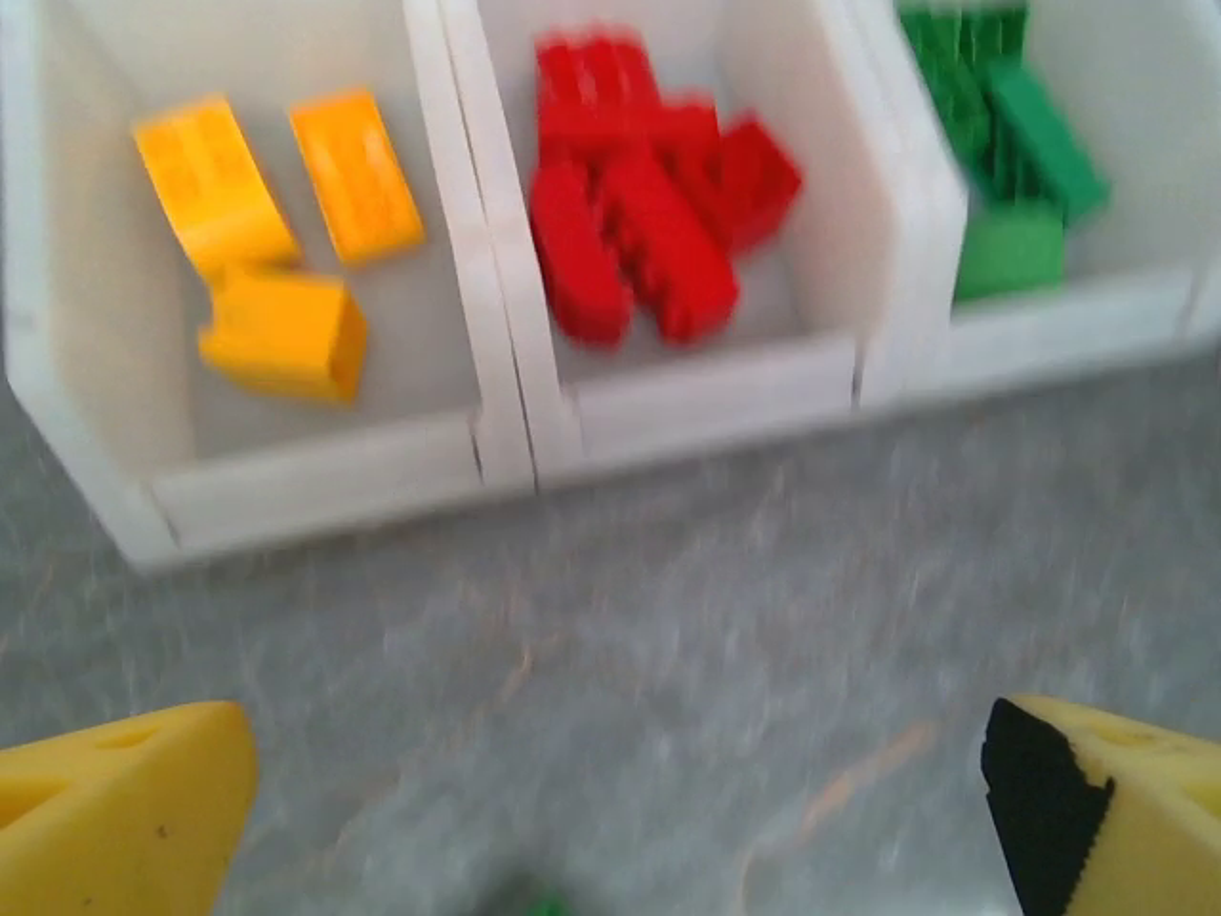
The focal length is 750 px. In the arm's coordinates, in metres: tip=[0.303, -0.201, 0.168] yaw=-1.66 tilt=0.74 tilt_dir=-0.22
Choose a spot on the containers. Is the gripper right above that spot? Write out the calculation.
Containers: pixel (315, 500)
Where the gripper would land: (562, 703)
Gap right in the picture ≈ -0.073 m
Gap up in the picture ≈ 0.058 m
Picture right, in the arm's axes = (cos(yaw), sin(yaw)) = (cos(-1.66), sin(-1.66)) = (-0.089, -0.996)
Picture up, in the arm's axes = (-sin(yaw), cos(yaw)) = (0.996, -0.089)
Move = gap right · picture right + gap up · picture up = -0.073 · (-0.089, -0.996) + 0.058 · (0.996, -0.089) = (0.064, 0.068) m
Target = tip + move = (0.303, -0.201) + (0.064, 0.068) = (0.367, -0.133) m
Length of the move = √(0.064² + 0.068²) = 0.093 m
Lined up (within 0.02 m)? 0.093 ≥ 0.02, so no
